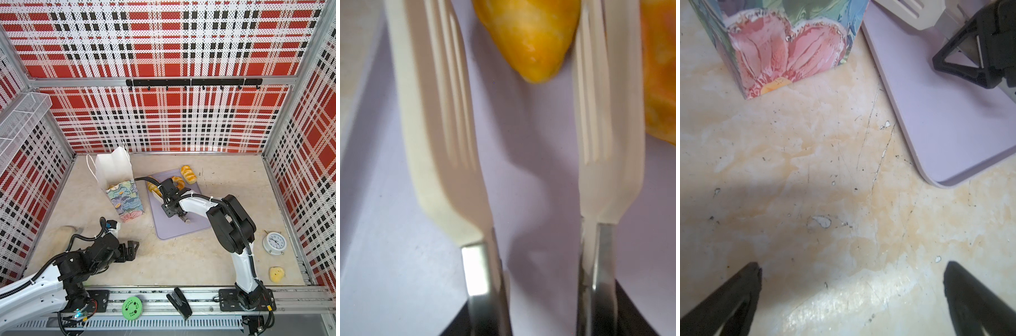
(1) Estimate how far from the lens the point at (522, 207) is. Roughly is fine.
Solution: 11 centimeters.
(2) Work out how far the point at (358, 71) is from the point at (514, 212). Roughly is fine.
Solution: 10 centimeters.
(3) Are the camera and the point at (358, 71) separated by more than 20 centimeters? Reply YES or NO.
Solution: NO.
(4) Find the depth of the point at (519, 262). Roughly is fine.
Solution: 11 centimeters.
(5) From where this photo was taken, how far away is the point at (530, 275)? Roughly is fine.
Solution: 11 centimeters.
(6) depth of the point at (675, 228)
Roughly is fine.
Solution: 10 centimeters.
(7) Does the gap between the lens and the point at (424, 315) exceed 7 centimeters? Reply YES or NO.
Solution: YES.
